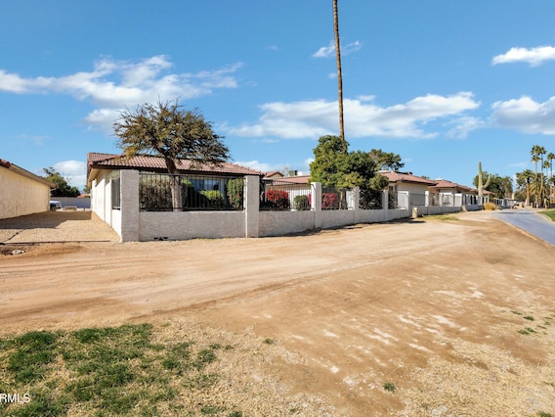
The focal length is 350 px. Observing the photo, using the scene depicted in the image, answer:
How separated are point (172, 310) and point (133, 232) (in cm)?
754

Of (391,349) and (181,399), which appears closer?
(181,399)

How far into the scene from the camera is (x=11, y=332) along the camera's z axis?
4354 mm

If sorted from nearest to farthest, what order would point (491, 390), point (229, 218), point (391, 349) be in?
point (491, 390), point (391, 349), point (229, 218)

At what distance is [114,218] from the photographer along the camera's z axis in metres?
14.3

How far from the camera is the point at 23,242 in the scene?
1083cm

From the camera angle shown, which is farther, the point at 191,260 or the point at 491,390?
the point at 191,260

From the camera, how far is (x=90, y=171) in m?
26.3

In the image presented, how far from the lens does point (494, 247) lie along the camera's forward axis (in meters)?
13.9

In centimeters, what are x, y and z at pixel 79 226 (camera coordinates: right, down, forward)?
(-872, 80, 1545)

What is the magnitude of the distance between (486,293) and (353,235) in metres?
8.91

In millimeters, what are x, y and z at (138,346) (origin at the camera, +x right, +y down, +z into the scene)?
(-1643, 1620, 4142)

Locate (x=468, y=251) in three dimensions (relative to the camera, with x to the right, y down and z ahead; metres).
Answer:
(6.87, 1.53, 12.75)

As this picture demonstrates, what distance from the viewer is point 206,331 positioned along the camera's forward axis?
4712 millimetres

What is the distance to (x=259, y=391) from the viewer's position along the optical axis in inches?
134

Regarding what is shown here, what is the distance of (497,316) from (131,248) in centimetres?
993

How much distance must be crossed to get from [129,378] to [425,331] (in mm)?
3984

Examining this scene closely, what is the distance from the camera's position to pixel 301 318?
5.36m

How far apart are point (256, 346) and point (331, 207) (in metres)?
16.1

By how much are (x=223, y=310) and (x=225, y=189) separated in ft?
33.6

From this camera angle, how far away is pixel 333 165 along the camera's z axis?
2569 cm

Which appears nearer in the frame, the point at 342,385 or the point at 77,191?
the point at 342,385

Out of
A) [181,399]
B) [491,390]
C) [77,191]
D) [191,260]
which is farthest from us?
[77,191]
